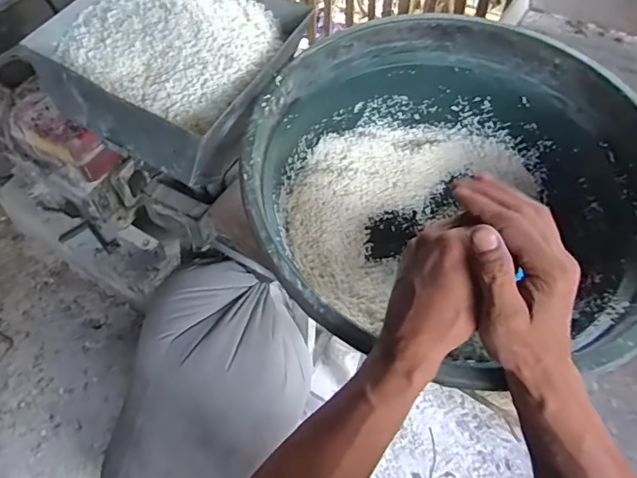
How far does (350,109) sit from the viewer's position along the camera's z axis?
2.156 ft

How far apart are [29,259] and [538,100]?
65.55 inches

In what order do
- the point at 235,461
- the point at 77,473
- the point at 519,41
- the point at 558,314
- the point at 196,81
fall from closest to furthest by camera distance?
1. the point at 558,314
2. the point at 196,81
3. the point at 519,41
4. the point at 235,461
5. the point at 77,473

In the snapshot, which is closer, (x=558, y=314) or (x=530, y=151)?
(x=558, y=314)

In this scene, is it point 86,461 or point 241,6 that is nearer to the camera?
point 241,6

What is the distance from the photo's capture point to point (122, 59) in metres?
0.514

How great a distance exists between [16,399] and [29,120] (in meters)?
0.862

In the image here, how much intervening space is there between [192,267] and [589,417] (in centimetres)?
81.2

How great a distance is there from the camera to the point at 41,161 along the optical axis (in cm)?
117.5

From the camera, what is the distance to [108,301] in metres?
1.565

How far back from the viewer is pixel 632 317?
1.499ft

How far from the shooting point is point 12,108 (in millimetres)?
1079

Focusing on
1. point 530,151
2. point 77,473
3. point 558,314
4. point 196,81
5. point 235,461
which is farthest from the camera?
point 77,473

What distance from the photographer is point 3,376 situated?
143.0 centimetres

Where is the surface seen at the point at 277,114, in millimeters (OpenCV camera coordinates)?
(-49, -145, 543)

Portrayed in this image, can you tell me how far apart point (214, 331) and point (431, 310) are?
0.685 metres

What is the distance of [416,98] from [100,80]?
42.0cm

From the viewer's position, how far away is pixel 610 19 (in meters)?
0.941

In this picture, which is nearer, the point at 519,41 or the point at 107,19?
the point at 107,19

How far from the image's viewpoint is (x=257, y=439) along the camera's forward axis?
99.7 centimetres

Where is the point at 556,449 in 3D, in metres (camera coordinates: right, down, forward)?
(0.168, 0.149, 0.371)

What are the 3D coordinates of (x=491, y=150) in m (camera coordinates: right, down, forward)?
(0.240, -0.127, 0.692)

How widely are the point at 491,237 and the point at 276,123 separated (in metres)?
0.299
